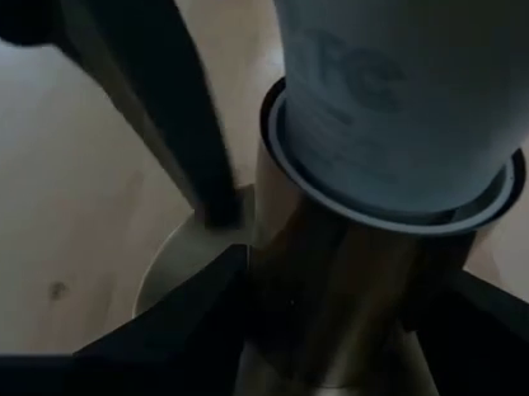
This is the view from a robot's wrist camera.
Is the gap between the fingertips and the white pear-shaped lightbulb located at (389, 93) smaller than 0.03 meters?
No
